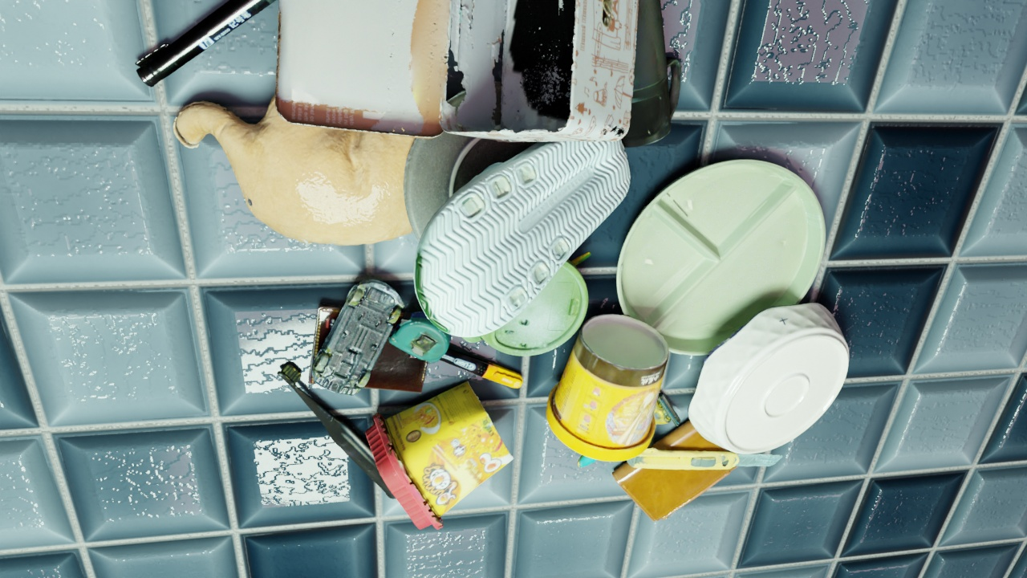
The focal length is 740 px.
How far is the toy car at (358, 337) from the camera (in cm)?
72.7
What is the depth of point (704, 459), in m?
0.886
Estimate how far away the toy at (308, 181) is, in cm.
63.4
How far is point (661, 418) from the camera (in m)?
0.866
